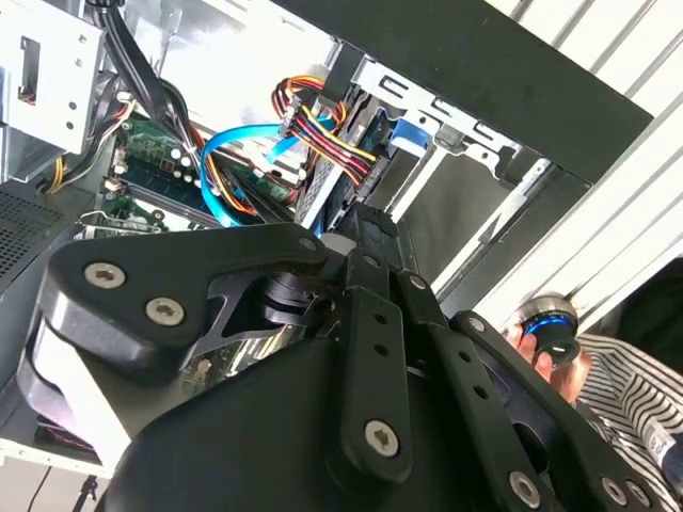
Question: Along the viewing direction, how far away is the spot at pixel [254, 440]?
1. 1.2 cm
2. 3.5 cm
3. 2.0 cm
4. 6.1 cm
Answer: 4

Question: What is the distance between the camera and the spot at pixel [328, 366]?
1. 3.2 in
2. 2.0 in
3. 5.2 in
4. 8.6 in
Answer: 1

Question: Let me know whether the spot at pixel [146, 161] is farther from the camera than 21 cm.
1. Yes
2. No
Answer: 1

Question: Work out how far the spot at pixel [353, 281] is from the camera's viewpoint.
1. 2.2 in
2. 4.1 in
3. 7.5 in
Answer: 2

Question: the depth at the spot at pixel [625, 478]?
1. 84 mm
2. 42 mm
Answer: 1

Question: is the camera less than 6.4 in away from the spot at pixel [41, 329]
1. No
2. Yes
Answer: 2

